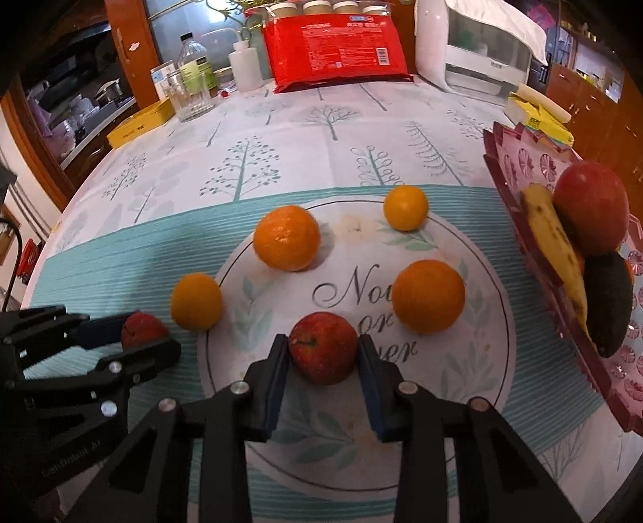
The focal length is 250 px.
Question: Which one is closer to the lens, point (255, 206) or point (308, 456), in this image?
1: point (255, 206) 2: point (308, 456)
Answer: 2: point (308, 456)

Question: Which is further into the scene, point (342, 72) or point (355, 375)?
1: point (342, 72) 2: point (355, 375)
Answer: 1: point (342, 72)

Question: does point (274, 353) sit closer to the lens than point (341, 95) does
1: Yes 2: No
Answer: 1: Yes

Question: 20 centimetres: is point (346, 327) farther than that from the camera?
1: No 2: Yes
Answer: 1: No

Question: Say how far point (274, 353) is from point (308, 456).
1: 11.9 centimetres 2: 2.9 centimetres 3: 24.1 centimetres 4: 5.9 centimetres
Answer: 4: 5.9 centimetres

